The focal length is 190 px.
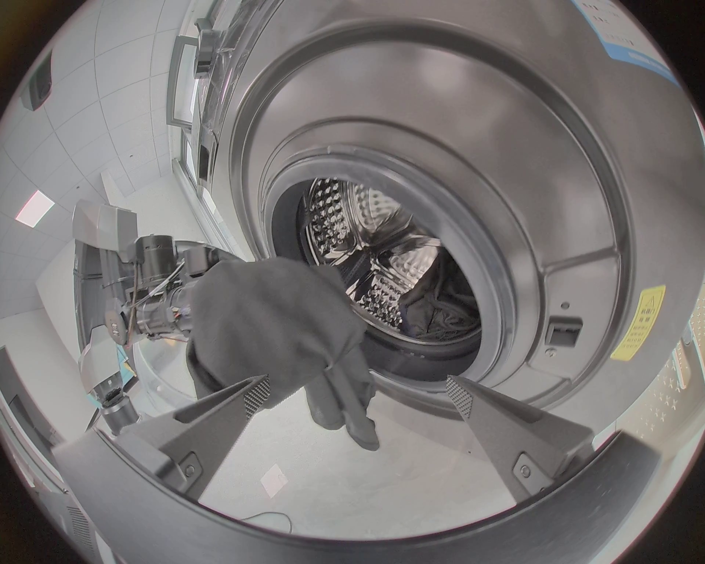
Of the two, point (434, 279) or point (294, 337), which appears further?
point (434, 279)

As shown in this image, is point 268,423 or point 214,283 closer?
point 214,283

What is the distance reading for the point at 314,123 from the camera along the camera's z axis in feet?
0.343

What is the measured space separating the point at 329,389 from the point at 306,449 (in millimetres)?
506

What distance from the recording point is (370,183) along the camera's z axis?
0.351 ft

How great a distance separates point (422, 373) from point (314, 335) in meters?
0.189

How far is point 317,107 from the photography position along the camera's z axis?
0.308 feet

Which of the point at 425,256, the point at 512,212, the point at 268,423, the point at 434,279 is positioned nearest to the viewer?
the point at 512,212

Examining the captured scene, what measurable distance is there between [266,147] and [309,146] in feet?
0.205

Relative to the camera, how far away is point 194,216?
2431mm

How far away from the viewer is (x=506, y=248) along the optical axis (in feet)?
0.266

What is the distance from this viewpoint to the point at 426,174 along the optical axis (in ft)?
0.285

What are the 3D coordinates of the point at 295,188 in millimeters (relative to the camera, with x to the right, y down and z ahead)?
(-60, -97, 182)

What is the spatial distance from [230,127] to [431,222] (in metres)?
0.225

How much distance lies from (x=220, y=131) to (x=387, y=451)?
72.2cm

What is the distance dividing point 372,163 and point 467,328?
241 millimetres

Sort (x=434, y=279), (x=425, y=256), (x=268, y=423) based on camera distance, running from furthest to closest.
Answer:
(x=268, y=423), (x=425, y=256), (x=434, y=279)

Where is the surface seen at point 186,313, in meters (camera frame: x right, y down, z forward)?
(-0.173, 0.033, 0.157)

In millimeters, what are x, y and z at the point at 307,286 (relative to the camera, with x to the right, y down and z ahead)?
(-36, 4, 150)

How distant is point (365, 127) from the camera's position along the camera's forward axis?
0.293 ft

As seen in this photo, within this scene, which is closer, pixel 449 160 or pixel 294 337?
pixel 449 160

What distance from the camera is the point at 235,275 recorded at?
0.130 m

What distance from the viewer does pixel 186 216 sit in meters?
2.348
